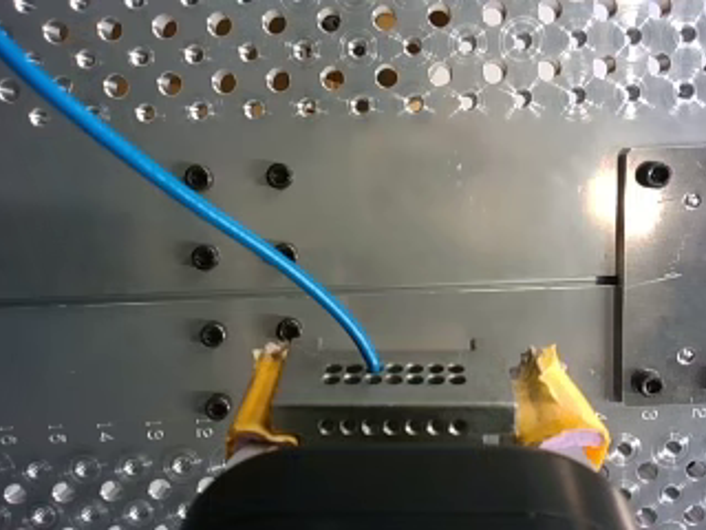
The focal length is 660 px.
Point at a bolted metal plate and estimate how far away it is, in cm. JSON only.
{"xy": [687, 270], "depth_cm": 25.5}
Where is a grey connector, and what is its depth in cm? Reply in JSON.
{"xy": [393, 374], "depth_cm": 11.4}
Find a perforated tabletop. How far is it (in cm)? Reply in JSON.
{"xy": [58, 464], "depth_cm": 27.2}
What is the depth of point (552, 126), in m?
0.25
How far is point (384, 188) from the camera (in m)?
0.25
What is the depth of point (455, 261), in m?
0.26
